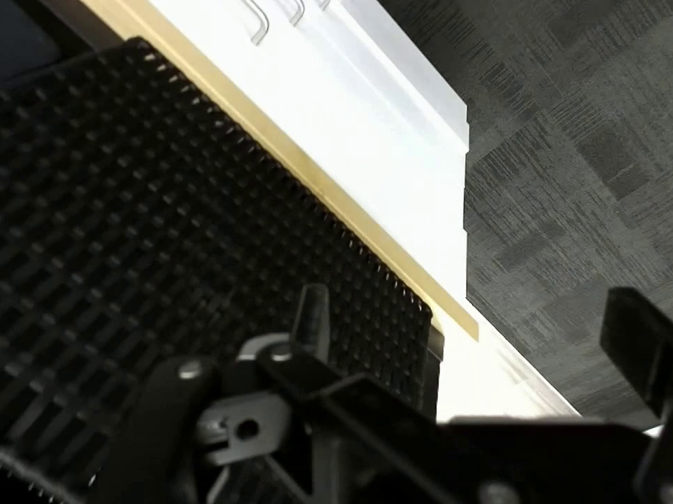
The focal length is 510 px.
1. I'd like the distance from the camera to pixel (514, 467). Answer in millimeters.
~82 mm
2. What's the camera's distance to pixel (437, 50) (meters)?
~1.189 m
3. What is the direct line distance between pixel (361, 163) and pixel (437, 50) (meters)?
~0.760 m
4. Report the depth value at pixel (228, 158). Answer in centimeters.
~36.6 cm
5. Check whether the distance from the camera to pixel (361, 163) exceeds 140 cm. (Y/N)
N
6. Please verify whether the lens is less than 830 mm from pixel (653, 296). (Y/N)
N
